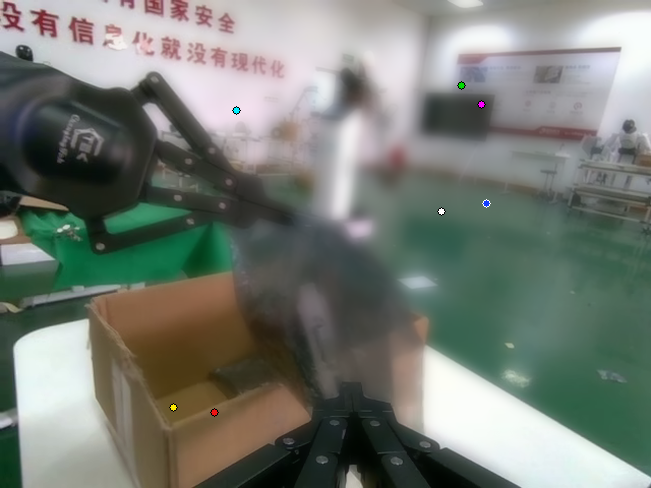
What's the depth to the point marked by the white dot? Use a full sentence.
From the lens, the point marked by the white dot is about 5.07 meters away.
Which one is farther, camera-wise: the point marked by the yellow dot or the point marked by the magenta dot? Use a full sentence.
Comparing the point marked by the yellow dot with the point marked by the magenta dot, the object at greater depth is the point marked by the magenta dot.
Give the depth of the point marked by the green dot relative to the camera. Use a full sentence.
From the lens, the point marked by the green dot is about 6.64 meters away.
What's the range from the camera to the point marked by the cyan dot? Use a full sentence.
The point marked by the cyan dot has a depth from the camera of 5.64 meters.
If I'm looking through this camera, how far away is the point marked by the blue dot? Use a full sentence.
The distance from the camera to the point marked by the blue dot is 5.74 meters.
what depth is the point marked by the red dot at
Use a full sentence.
The depth of the point marked by the red dot is 0.30 meters.
